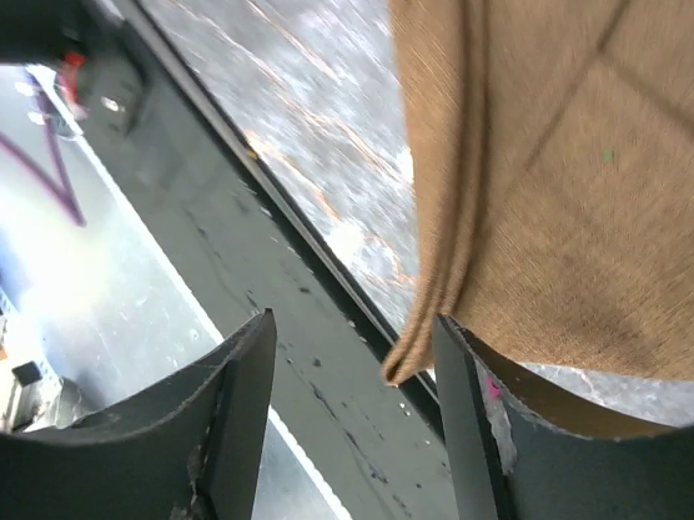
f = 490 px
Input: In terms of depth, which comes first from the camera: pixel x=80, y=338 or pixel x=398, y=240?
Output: pixel x=398, y=240
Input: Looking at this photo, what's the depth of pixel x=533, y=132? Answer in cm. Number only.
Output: 20.5
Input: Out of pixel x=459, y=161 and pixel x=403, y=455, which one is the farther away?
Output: pixel x=403, y=455
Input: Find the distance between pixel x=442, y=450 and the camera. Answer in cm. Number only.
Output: 28.5
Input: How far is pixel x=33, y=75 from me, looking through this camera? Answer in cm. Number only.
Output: 44.1
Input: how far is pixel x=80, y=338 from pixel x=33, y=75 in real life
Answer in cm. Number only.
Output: 27.4
